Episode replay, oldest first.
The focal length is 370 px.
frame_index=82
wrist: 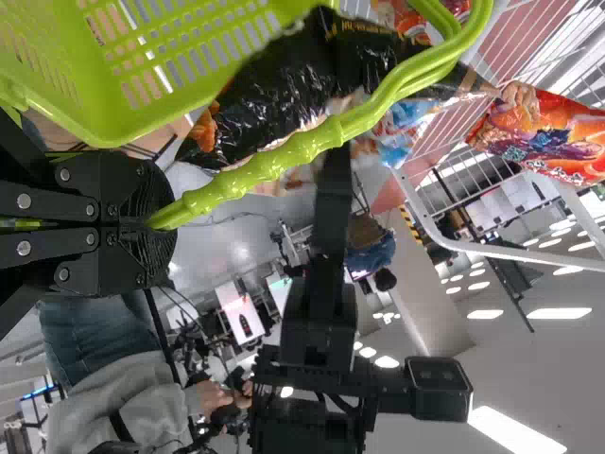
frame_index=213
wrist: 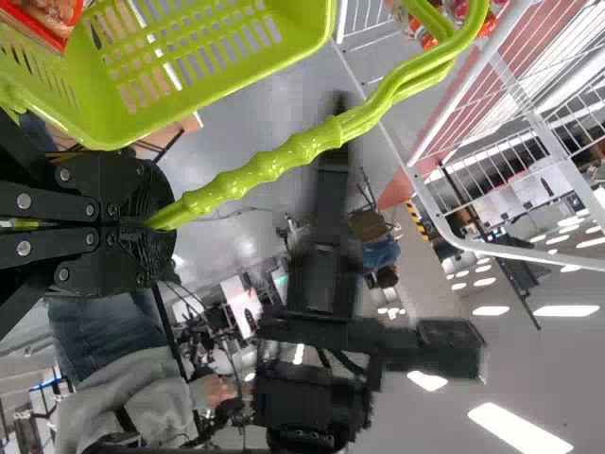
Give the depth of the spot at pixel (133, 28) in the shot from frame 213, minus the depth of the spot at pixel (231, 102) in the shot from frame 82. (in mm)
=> 126 millimetres
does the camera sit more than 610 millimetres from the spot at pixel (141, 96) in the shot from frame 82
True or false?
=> false
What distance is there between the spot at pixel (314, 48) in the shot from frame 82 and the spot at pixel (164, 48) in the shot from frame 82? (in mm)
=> ~198 millimetres
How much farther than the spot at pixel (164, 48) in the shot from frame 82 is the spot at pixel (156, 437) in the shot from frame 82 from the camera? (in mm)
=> ~640 millimetres
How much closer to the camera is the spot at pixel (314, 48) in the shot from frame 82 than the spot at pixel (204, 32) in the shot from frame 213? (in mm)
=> 133 millimetres
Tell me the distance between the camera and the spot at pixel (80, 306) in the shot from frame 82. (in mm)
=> ~1002 millimetres
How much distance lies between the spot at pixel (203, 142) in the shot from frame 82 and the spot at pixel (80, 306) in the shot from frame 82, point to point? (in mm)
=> ~1011 millimetres
